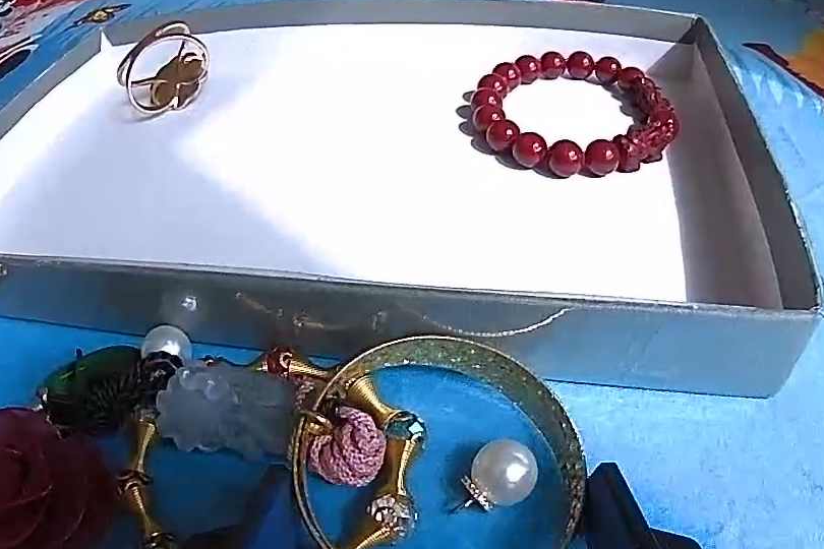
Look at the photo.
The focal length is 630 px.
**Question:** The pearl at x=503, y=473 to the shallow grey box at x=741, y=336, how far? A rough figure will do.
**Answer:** 59 millimetres

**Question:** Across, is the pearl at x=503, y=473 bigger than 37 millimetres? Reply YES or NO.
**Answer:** NO

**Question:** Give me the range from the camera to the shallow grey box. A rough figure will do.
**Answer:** 124 millimetres

